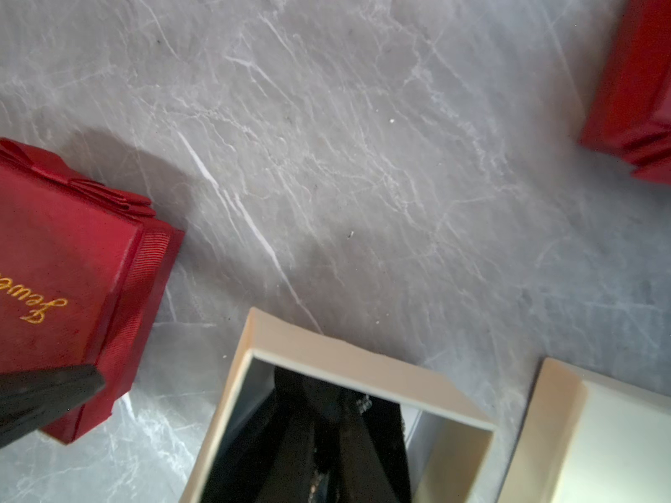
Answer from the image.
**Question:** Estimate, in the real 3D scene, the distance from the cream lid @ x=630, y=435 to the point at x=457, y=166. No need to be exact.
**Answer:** 0.12 meters.

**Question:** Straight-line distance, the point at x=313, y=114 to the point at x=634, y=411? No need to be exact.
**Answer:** 0.17 meters.

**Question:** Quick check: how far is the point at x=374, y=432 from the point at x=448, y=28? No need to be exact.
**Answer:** 0.16 meters.

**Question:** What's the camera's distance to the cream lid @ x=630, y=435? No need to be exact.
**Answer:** 0.11 meters.

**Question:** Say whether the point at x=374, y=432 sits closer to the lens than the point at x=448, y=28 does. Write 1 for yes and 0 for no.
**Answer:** 1

